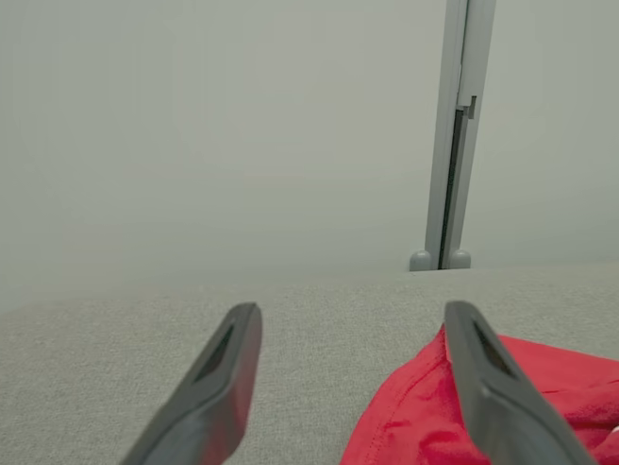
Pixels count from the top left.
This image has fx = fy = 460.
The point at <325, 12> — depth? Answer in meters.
0.69
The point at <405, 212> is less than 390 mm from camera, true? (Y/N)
N
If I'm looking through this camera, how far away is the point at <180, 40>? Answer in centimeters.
70
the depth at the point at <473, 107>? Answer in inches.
29
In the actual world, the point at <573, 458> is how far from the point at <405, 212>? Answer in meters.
0.76
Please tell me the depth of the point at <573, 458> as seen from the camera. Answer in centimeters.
6
